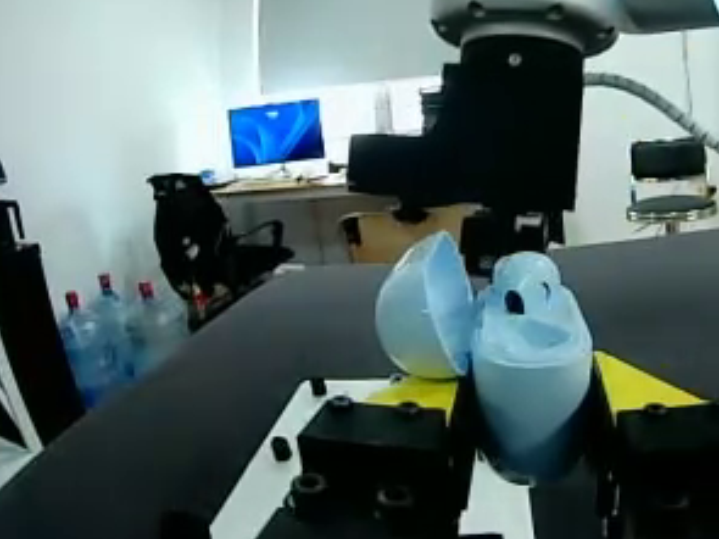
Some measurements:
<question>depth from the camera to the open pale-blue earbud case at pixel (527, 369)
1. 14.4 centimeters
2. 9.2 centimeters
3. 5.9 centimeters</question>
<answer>2. 9.2 centimeters</answer>
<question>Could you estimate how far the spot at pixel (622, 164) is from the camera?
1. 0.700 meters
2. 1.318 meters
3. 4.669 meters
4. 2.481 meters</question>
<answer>4. 2.481 meters</answer>
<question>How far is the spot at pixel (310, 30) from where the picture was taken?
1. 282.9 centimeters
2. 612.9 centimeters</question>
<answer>1. 282.9 centimeters</answer>
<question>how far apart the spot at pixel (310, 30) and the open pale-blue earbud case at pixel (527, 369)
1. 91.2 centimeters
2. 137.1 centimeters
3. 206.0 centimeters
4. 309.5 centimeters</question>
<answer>4. 309.5 centimeters</answer>
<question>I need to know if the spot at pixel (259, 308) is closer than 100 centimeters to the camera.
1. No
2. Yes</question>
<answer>2. Yes</answer>
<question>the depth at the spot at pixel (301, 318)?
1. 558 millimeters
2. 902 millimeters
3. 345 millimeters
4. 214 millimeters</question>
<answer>1. 558 millimeters</answer>
